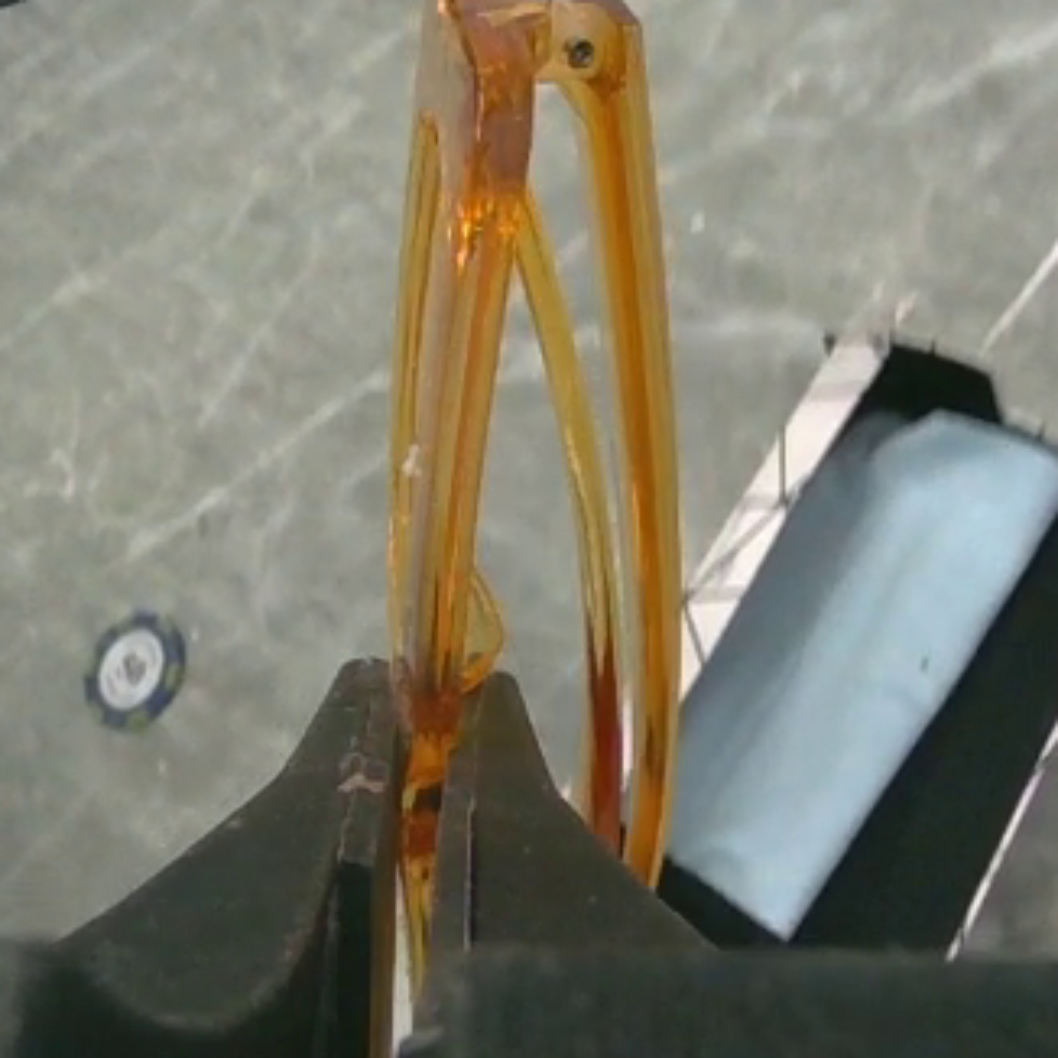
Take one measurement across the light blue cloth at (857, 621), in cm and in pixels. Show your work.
Real span ≈ 13.5 cm
Edge pixels: (702, 877), (979, 422)
Span in the image = sqrt((979 - 702)^2 + (877 - 422)^2) = 533 px
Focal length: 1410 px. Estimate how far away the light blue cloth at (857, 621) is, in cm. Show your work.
Depth = focal length * real span / span in the image = 1410 * 13.5 / 533 = 35.7 cm
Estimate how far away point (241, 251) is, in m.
0.531
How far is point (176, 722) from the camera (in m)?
0.456
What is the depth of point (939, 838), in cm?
31.3
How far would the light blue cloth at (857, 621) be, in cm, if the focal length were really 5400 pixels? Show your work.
Depth = focal length * real span / span in the image = 5400 * 13.5 / 533 = 136.8 cm
